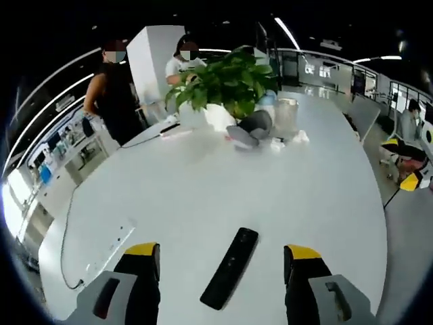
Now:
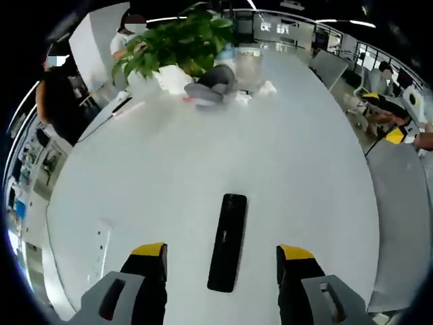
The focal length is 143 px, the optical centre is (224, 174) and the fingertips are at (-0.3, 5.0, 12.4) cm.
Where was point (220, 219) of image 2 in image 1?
[231, 246]
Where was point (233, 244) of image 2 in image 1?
[235, 269]
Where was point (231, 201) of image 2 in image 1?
[245, 234]
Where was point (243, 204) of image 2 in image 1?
[254, 238]
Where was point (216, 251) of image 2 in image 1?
[218, 272]
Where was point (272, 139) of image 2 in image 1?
[295, 186]
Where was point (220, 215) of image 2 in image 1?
[231, 243]
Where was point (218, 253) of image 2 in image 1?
[220, 273]
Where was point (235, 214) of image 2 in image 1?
[244, 246]
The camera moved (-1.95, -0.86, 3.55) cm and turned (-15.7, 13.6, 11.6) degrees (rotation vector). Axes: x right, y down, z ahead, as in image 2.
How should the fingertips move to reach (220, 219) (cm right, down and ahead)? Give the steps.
Match in image 1: (231, 246)
Lens distortion: too large to triangulate
Depth by eye ≈ 20.4 cm
Right of the camera ≈ -0.5 cm
Down from the camera ≈ 6.6 cm
Offset = (right, down, depth) - fingertips = (-0.5, 6.6, 20.4) - (-0.3, 5.0, 12.4) = (-0.2, 1.6, 8.0) cm
Would the fingertips close on that exact spot? no
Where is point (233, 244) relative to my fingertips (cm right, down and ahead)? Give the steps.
Match in image 1: (235, 269)
Lens distortion: too large to triangulate
Depth by eye ≈ 18.4 cm
Right of the camera ≈ 1.3 cm
Down from the camera ≈ 9.9 cm
Offset = (right, down, depth) - fingertips = (1.3, 9.9, 18.4) - (-0.3, 5.0, 12.4) = (1.6, 4.9, 6.0) cm
Would the fingertips close on that exact spot? no
